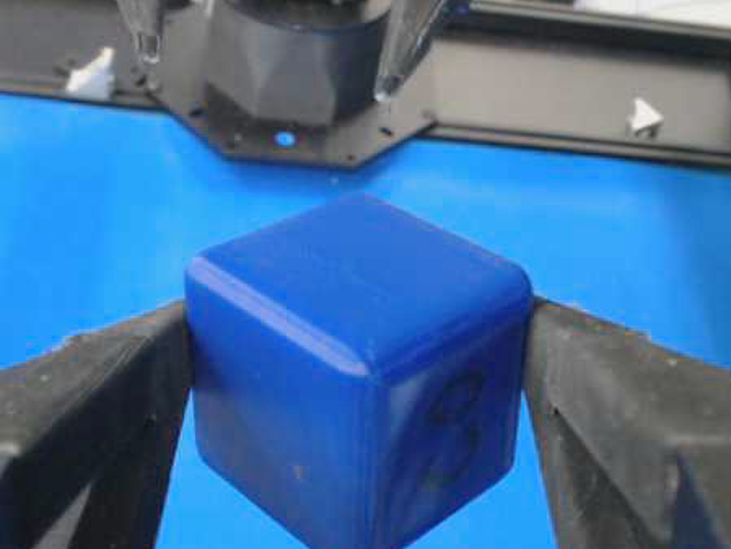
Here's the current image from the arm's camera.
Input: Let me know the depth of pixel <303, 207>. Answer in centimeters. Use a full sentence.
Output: The distance from the camera to pixel <303, 207> is 67.5 centimeters.
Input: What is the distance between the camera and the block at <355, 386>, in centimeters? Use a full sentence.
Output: The depth of the block at <355, 386> is 13.1 centimeters.
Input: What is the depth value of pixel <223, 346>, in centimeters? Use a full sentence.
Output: The distance from the camera to pixel <223, 346> is 14.8 centimeters.
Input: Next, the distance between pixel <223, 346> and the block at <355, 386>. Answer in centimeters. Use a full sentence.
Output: Going straight from pixel <223, 346> to the block at <355, 386> covers 2.6 centimeters.
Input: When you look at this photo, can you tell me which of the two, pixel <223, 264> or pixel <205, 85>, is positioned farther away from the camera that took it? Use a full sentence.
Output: Between pixel <223, 264> and pixel <205, 85>, the more distant from the lens is pixel <205, 85>.
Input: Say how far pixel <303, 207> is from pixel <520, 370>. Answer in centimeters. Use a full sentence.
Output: The distance from pixel <303, 207> to pixel <520, 370> is 53.8 centimeters.
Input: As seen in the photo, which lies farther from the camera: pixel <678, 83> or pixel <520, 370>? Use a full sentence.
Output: Between pixel <678, 83> and pixel <520, 370>, the more distant from the lens is pixel <678, 83>.
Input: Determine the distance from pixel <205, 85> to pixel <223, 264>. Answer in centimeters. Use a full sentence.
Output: Pixel <205, 85> and pixel <223, 264> sit about 58.6 centimeters from each other.
